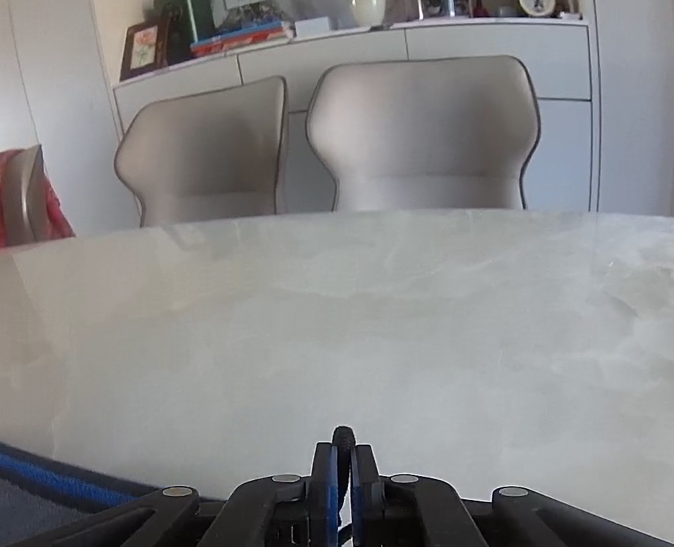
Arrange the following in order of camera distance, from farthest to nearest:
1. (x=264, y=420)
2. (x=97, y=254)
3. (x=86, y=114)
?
(x=86, y=114)
(x=97, y=254)
(x=264, y=420)

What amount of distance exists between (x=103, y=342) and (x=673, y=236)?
1.524 ft

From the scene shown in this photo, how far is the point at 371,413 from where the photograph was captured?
0.225 m

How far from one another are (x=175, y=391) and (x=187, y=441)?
45 mm

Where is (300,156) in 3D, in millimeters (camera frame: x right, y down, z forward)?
(-91, -294, 1219)

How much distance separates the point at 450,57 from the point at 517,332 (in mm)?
960

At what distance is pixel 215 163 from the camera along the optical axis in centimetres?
107.2

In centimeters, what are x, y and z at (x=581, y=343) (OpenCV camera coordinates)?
(13.4, 3.5, 24.7)

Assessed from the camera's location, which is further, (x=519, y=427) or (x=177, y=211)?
(x=177, y=211)

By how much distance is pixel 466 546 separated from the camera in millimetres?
64

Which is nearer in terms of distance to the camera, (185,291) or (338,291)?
(338,291)

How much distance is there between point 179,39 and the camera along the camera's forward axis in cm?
134.1

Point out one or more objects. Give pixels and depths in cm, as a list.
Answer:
- sideboard (500,39): 99.6 cm

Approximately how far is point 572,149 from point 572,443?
1.053 m

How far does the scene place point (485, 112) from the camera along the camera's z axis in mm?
903

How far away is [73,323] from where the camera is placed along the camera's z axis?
1.204ft

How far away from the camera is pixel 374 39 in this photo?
1.076 m

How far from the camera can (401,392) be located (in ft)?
0.773
